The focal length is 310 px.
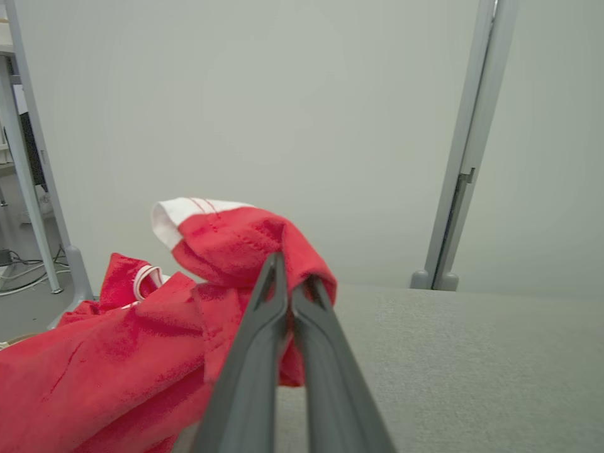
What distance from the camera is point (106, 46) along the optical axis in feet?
2.188

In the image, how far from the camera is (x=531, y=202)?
0.713 meters

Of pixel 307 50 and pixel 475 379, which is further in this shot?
pixel 307 50

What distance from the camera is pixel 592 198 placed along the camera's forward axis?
695mm

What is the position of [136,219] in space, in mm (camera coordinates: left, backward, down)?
(442, -814, -18)

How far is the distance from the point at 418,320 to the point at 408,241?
410mm

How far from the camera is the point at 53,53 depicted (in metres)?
0.678

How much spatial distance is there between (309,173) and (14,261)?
1.334 m

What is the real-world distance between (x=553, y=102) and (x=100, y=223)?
1.110 metres

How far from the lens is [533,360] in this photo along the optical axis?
12.78 inches

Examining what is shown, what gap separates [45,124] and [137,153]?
24.0cm

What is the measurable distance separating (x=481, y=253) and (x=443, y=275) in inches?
4.12

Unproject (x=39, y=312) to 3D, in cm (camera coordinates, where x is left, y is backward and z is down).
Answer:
(88.7, -98.9, 29.0)

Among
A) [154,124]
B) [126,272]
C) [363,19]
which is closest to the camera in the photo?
[126,272]

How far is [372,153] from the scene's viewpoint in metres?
0.710

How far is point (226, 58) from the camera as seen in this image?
662 millimetres

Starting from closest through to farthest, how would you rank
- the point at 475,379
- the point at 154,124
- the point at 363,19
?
the point at 475,379, the point at 363,19, the point at 154,124

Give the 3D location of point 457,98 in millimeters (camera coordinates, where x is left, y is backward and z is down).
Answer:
(-324, -655, -266)

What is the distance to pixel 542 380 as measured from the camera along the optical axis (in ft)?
0.982

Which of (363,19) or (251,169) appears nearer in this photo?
(363,19)

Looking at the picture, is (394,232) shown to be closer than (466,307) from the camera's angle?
No

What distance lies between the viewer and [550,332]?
14.77 inches

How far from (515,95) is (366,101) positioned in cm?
30.1
